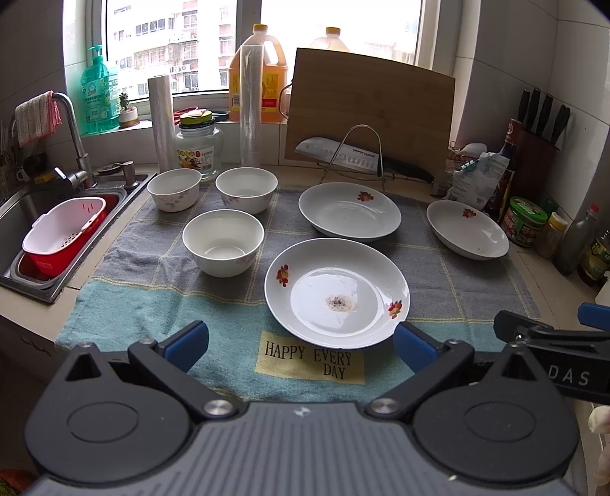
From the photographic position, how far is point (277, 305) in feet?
1.096

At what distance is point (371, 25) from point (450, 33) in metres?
0.214

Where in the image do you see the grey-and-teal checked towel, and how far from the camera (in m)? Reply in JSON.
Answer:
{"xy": [153, 290], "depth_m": 0.355}

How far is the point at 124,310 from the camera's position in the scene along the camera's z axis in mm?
327

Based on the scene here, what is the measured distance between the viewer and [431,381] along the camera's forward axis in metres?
0.069

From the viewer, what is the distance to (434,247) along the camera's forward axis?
1.541ft

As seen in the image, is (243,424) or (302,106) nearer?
(243,424)

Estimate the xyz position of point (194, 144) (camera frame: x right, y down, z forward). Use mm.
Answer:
(-232, -241, 551)

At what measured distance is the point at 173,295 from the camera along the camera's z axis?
0.347 meters

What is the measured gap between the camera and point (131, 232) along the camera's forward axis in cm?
44.1

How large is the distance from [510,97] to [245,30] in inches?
27.41

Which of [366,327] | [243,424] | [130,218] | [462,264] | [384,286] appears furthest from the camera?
[130,218]

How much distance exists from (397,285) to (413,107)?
0.401 m

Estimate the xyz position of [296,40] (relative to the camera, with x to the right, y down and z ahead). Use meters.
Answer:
(-0.014, -0.546, 0.572)

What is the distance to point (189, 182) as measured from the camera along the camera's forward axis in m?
0.526

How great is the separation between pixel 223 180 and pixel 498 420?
1.705 feet

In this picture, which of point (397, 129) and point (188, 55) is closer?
point (397, 129)

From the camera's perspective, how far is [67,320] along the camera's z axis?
0.297m
